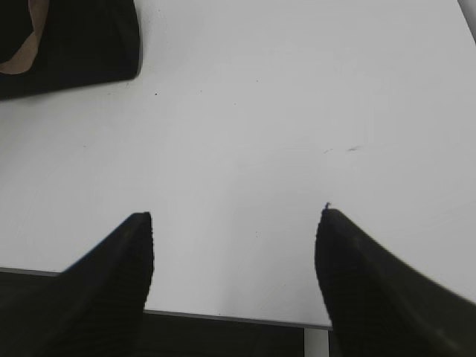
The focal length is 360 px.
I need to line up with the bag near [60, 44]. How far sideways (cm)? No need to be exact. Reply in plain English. The left-right offset of the bag near [60, 44] with respect to the end effector is 18 cm to the left.
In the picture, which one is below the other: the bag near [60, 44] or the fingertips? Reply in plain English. In the picture, the fingertips are below the bag near [60, 44].
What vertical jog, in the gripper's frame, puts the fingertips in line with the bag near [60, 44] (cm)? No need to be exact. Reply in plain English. The up/down move of the end effector in its own frame that lines it up with the bag near [60, 44] is 3 cm up.
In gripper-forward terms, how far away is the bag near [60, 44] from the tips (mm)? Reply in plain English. Measured along the approach axis, the fingertips are short of the bag near [60, 44] by 316 mm.
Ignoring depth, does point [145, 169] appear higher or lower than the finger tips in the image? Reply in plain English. In the image, point [145, 169] appears higher than the finger tips.
